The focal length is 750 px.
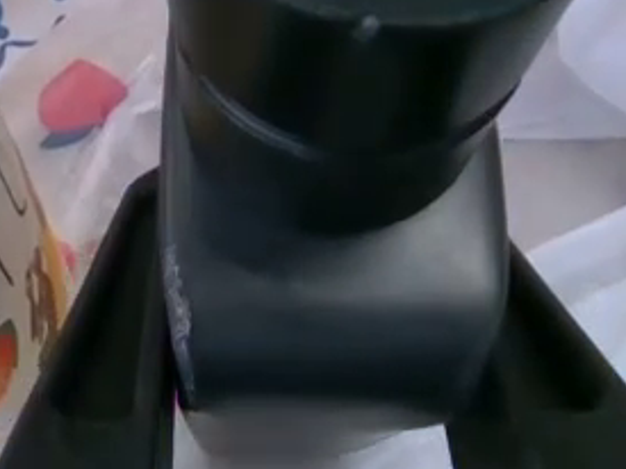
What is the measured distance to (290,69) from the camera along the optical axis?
0.166 ft

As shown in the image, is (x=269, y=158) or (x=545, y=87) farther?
(x=545, y=87)

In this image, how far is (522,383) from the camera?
8.9 cm

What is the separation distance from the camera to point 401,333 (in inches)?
2.95

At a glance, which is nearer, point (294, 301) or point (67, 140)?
point (294, 301)

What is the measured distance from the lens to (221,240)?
0.238ft

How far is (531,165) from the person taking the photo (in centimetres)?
20.4

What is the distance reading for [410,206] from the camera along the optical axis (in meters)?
0.071

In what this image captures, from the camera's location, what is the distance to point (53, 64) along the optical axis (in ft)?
0.624

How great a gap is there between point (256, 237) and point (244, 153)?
12mm

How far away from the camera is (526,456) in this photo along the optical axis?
0.079 metres

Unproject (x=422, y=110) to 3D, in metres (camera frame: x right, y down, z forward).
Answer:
(0.008, -0.009, 0.054)

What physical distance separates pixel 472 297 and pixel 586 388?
2.3 centimetres

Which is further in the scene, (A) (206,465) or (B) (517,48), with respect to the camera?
(A) (206,465)

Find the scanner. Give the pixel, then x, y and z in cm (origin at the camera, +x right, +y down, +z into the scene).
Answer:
(367, 26), at (0.3, -1.3, 4.5)

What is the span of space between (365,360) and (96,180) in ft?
0.434

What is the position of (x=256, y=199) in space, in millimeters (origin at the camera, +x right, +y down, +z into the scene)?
(-5, -3, 69)

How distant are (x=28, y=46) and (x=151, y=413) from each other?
0.137 m
